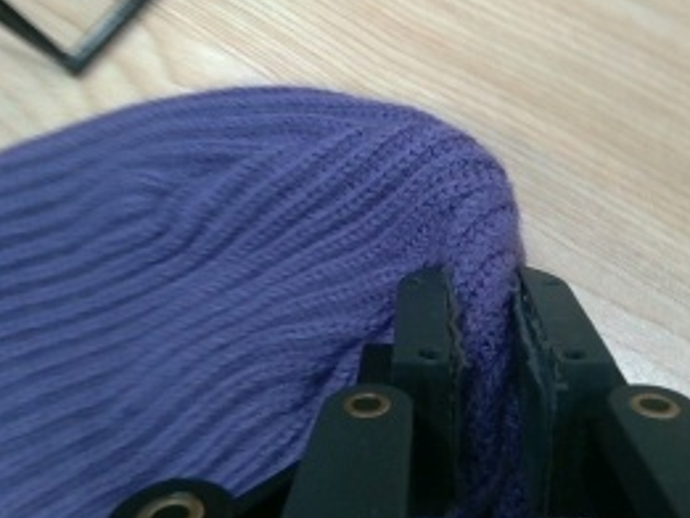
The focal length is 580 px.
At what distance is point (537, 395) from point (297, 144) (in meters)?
0.090

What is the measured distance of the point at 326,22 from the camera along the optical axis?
0.169 meters

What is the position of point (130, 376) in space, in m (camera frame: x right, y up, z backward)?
(-0.047, -0.026, -0.135)

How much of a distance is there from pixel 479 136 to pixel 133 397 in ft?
0.337

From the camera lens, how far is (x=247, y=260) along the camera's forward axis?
0.457 ft

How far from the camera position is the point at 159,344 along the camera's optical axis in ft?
0.446

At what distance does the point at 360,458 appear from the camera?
60 mm

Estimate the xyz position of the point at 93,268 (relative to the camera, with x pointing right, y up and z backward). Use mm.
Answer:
(-61, -2, -151)

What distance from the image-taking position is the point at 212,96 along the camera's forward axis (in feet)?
0.525

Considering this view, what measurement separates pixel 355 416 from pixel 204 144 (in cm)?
10.4

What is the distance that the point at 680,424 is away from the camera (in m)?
0.061

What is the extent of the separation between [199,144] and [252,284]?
0.139 feet

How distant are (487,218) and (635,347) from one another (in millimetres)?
46

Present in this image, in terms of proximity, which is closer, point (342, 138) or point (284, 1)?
point (342, 138)

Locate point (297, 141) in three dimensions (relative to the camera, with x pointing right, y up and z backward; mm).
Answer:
(-11, 29, -144)

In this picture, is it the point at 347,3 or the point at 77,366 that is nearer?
the point at 77,366

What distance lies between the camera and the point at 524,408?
0.085 m

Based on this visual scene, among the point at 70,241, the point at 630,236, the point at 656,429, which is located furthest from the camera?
the point at 70,241

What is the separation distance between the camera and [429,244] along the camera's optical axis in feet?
0.406

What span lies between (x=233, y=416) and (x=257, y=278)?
0.032 meters

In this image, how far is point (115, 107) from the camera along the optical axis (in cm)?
17.7

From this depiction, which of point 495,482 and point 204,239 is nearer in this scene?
point 495,482

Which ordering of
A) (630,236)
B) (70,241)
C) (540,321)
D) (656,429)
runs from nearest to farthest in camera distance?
(656,429), (540,321), (630,236), (70,241)
